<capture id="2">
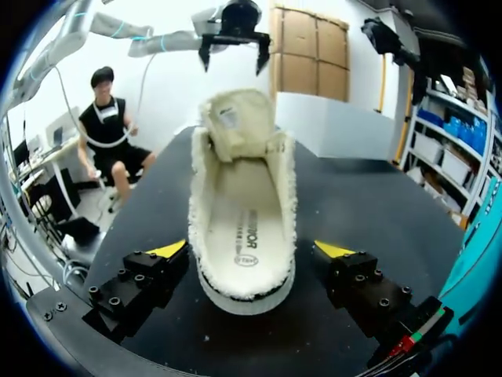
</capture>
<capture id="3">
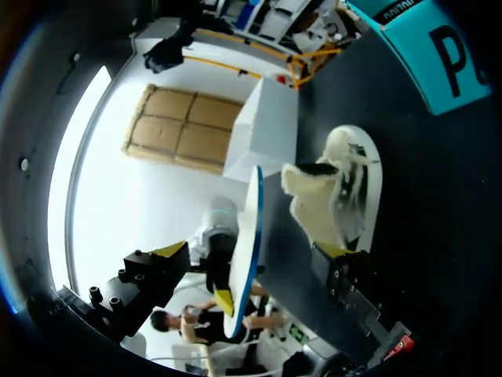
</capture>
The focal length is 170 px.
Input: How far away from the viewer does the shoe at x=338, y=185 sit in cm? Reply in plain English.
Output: From the viewpoint of this photo, the shoe at x=338, y=185 is 17.8 cm away.
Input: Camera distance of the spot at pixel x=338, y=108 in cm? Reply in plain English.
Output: From where the picture was taken, the spot at pixel x=338, y=108 is about 30.9 cm away.
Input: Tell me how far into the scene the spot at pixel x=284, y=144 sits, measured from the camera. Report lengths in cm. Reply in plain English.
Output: From where the picture was taken, the spot at pixel x=284, y=144 is about 45.4 cm away.
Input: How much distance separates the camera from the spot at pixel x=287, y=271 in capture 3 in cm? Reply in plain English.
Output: Along the camera's viewing axis, the spot at pixel x=287, y=271 in capture 3 is 37.6 cm out.
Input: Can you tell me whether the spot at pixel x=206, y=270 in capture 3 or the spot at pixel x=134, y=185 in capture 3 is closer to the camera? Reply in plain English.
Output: Of the spot at pixel x=206, y=270 in capture 3 and the spot at pixel x=134, y=185 in capture 3, the camera is closer to the spot at pixel x=206, y=270 in capture 3.
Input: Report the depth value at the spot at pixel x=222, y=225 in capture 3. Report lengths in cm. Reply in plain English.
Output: Relative to the camera, the spot at pixel x=222, y=225 in capture 3 sits at a depth of 36.5 cm.
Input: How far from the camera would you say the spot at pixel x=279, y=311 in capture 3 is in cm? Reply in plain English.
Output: The spot at pixel x=279, y=311 in capture 3 lies at roughly 130.2 cm from the camera.
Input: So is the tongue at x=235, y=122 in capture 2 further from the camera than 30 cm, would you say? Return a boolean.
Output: false
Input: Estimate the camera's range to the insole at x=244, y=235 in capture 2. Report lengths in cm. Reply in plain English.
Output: Looking through the camera, the insole at x=244, y=235 in capture 2 is about 13.5 cm away.
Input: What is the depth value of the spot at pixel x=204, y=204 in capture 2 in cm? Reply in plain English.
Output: From the lens, the spot at pixel x=204, y=204 in capture 2 is about 13.1 cm away.
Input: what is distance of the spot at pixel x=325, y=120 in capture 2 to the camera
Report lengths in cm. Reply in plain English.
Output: The distance between the camera and the spot at pixel x=325, y=120 in capture 2 comes out to 32.0 cm.
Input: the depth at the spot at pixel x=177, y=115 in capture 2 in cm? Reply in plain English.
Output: The photo places the spot at pixel x=177, y=115 in capture 2 at a depth of 133.9 cm.
